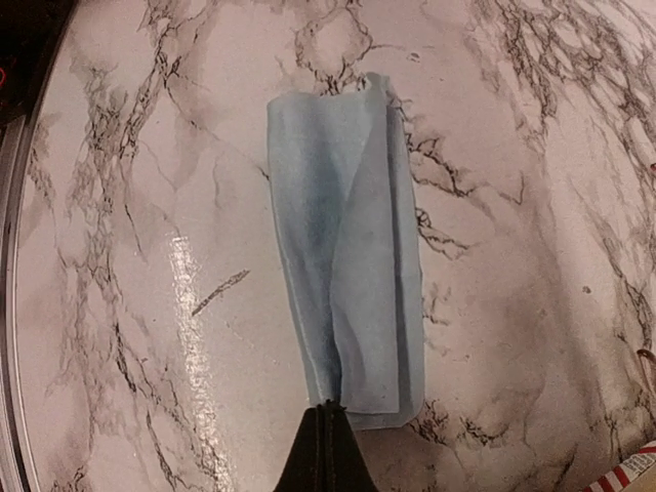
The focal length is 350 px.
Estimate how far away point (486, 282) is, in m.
0.13
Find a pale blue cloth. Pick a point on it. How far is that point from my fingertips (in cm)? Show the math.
Where the fingertips would meet: at (324, 422), depth ≈ 9.4 cm
Pale blue cloth: at (338, 153), depth ≈ 14.2 cm
Forward = object depth - fingertip depth = 14.2 - 9.4 = 4.8 cm
Right of the fingertips ≈ 0.6 cm
Down from the fingertips ≈ -8.9 cm
Distance = sqrt(forward^2 + right^2 + down^2) = sqrt(4.8^2 + 0.6^2 + (-8.9)^2) = 10.1 cm
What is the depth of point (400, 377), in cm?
12.0
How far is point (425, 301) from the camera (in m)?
0.13
